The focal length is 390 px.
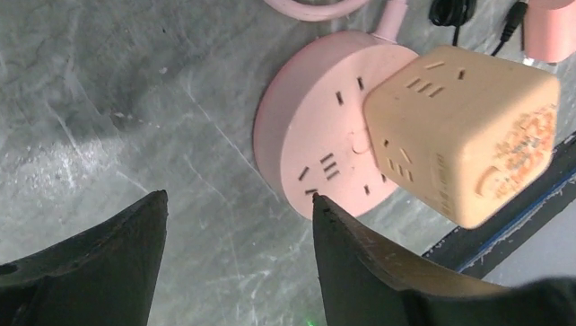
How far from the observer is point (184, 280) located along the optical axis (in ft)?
0.741

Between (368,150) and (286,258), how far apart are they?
0.100 m

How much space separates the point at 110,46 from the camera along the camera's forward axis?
0.146 metres

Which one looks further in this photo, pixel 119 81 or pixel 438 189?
pixel 438 189

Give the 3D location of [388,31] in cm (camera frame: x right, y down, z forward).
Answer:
(5.0, -6.5, 19.6)

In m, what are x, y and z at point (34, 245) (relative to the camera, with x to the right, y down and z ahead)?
(-0.116, 0.038, 0.167)

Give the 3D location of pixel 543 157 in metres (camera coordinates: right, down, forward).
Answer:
(0.113, -0.003, 0.181)

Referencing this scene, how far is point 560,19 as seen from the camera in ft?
0.828

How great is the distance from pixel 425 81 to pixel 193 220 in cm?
13.5

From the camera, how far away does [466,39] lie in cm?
25.5

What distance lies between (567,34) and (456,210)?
0.172m

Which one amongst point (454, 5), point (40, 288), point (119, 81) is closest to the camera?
point (40, 288)

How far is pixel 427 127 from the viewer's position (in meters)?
0.160

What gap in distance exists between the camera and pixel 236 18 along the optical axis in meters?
0.168

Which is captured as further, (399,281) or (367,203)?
(367,203)

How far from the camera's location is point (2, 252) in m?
0.161

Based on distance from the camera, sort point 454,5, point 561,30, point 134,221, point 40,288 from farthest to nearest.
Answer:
point 561,30
point 454,5
point 134,221
point 40,288

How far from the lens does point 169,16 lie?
0.153 metres

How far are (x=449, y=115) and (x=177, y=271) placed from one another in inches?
6.43

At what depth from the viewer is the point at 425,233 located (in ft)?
1.138

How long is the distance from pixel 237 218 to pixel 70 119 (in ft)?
0.352

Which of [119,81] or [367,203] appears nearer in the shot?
[119,81]

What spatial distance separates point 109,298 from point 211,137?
0.368 ft
